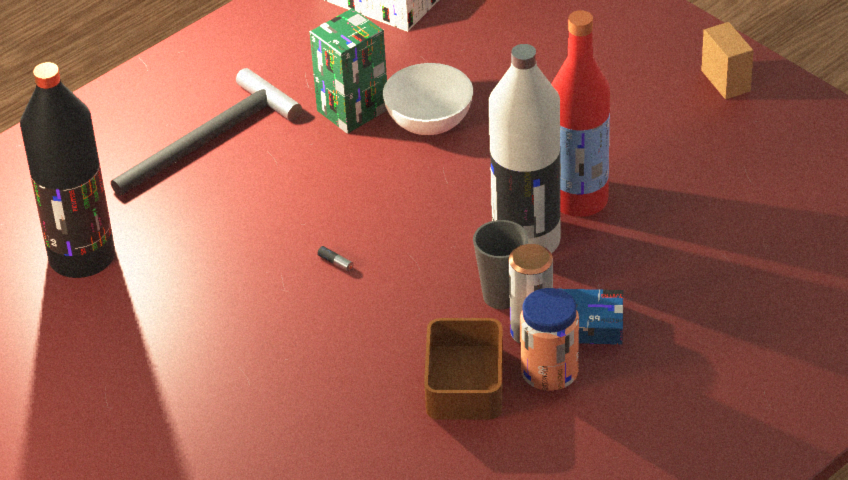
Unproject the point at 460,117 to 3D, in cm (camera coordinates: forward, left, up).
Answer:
(320.5, -4.9, 16.5)

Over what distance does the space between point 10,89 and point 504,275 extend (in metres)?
1.911

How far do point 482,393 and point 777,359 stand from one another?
37.5 centimetres

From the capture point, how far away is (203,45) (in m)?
3.401

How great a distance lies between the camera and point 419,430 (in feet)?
9.356

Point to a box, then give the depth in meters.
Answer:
(349, 69), 3.179 meters

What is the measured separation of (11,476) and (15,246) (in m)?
0.399

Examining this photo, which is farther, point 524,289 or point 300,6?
point 300,6

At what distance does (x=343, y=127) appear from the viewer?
324.8 cm

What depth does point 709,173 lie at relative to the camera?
3161 millimetres

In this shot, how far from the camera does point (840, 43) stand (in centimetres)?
459.4

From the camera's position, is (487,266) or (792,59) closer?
(487,266)

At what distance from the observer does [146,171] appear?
125.17 inches

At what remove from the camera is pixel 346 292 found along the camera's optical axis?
3.027 metres

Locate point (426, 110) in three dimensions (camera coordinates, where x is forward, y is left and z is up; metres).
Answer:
(3.272, -0.003, 0.178)

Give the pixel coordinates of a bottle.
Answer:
[526, 149]

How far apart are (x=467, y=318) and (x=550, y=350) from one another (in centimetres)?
13.3

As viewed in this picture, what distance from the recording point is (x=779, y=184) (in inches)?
123.63

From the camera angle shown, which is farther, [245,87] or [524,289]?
[245,87]
